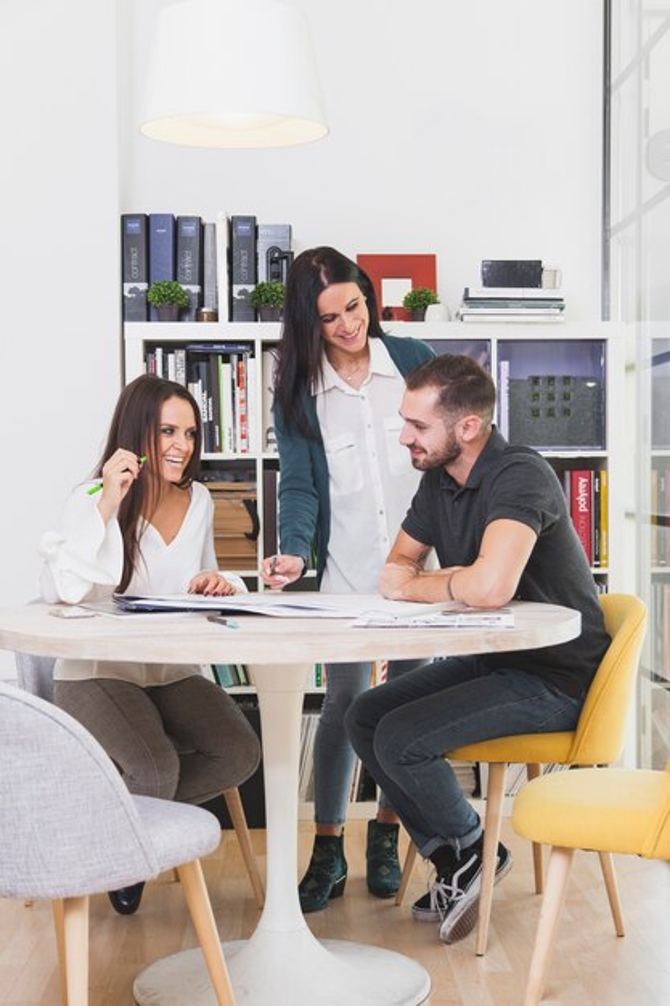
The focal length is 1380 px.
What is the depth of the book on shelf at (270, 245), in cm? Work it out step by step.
Edges: (260, 222), (260, 282)
Actual size ≈ 18.6 cm
Size in the image = 282 − 222 = 60 px
Depth = focal length × actual size / size in the image = 1380 × 18.6 / 60 = 427.8 cm
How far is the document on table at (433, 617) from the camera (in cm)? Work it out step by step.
Edges: (356, 618), (513, 618)
Actual size ≈ 26.6 cm
Size in the image = 513 − 356 = 157 px
Depth = focal length × actual size / size in the image = 1380 × 26.6 / 157 = 233.8 cm
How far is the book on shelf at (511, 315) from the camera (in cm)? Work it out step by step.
Edges: (458, 316), (564, 315)
Actual size ≈ 32.8 cm
Size in the image = √((564 − 458)² + (316 − 315)²) = 106 px
Depth = focal length × actual size / size in the image = 1380 × 32.8 / 106 = 427.0 cm
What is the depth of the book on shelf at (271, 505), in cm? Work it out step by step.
Edges: (270, 466), (270, 556)
Actual size ≈ 27.5 cm
Size in the image = 556 − 466 = 90 px
Depth = focal length × actual size / size in the image = 1380 × 27.5 / 90 = 421.7 cm
